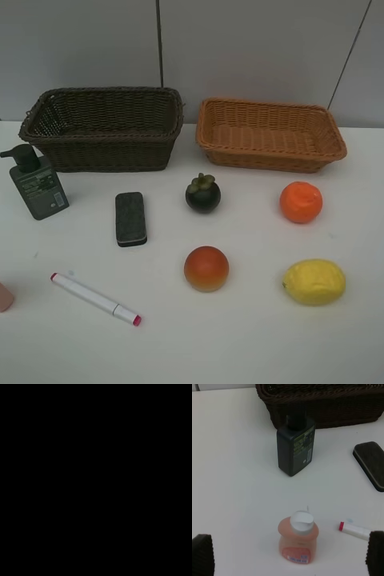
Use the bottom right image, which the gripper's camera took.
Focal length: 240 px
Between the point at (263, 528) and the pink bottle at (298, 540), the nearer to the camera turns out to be the pink bottle at (298, 540).
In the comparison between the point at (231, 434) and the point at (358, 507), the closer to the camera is the point at (358, 507).
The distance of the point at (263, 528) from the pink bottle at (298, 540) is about 10 cm.
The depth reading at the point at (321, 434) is 52 cm.
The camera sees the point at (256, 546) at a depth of 36 cm.
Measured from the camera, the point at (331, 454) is 48 cm away.
